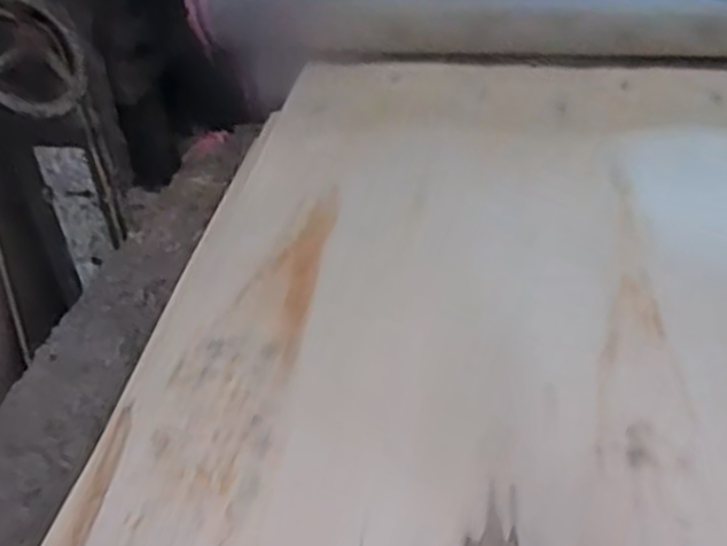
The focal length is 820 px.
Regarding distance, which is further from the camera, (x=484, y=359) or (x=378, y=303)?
(x=378, y=303)

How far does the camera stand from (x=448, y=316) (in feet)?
2.599

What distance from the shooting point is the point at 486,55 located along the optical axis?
1.340m

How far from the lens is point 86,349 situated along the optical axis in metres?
0.994

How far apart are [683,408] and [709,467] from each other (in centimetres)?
6.8

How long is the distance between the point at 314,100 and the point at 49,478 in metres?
0.690

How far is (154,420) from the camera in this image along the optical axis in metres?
0.730

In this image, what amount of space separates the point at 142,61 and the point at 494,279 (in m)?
0.817

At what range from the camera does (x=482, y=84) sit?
1267 millimetres

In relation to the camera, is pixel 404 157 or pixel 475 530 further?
pixel 404 157

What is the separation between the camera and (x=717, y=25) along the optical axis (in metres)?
1.280

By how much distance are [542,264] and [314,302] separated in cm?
24.3

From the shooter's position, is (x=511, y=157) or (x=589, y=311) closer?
(x=589, y=311)

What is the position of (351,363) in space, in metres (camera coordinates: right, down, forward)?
(-0.010, 0.085, 0.758)

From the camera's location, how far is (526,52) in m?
1.325

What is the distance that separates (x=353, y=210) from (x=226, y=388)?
0.311 m

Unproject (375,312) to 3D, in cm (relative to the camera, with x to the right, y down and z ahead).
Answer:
(1.3, 4.1, 81.4)

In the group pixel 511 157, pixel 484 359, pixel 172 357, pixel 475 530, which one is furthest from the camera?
pixel 511 157

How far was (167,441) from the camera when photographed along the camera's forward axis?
27.83 inches

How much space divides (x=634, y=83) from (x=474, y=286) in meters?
0.631

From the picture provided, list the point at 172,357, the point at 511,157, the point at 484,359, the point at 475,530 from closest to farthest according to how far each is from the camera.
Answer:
the point at 475,530, the point at 484,359, the point at 172,357, the point at 511,157

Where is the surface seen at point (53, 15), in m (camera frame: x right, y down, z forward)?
(-0.388, -0.322, 1.112)

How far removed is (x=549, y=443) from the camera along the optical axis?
2.105 ft
